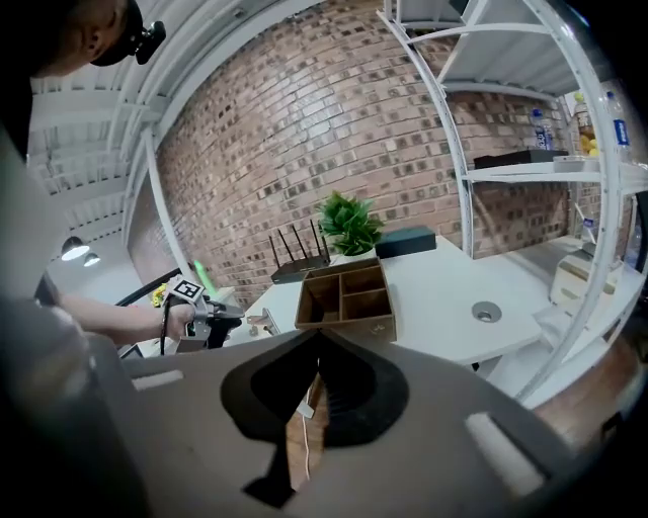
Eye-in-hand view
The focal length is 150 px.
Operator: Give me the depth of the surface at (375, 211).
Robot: 0.67 m.
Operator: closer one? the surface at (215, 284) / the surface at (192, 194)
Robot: The surface at (192, 194).
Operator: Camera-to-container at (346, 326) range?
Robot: 0.26 m.
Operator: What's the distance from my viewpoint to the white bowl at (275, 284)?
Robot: White bowl not found.
